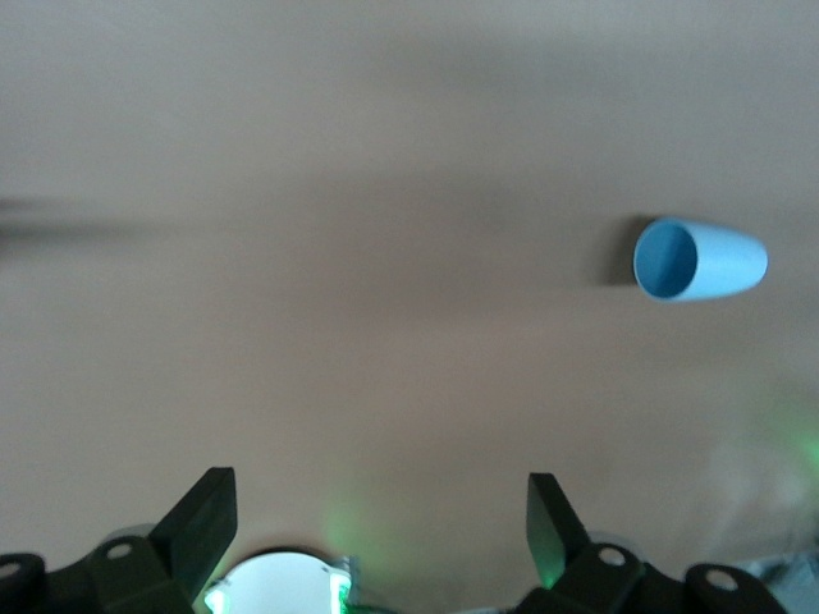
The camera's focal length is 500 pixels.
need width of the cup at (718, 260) about 7.3 cm
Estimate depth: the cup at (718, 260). about 45.2 cm
